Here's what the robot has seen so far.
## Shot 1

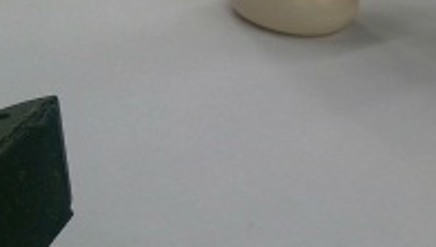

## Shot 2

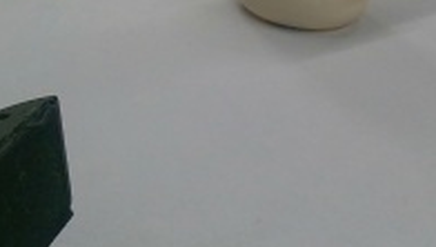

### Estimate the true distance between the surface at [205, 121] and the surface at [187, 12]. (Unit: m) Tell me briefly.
Roughly 0.139 meters.

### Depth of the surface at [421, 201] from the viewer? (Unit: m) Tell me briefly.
Close to 0.212 meters.

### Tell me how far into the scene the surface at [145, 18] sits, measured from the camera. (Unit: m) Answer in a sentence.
Its depth is about 0.349 meters.

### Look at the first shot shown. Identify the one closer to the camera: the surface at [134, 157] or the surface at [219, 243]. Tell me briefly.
The surface at [219, 243], by the look of it.

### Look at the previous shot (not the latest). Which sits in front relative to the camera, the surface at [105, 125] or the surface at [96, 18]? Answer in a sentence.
That would be the surface at [105, 125].

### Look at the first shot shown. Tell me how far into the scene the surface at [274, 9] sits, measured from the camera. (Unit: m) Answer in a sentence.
It's roughly 0.338 meters from the lens.

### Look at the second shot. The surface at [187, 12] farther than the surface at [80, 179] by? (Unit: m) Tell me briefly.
Just about 0.149 meters.

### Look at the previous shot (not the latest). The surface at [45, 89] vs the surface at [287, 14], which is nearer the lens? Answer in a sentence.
The surface at [45, 89] is closer.

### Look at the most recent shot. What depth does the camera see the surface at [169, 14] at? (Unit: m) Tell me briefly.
Maybe 0.358 meters.

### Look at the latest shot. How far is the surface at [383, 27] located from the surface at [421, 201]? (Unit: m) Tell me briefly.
0.193 meters or so.

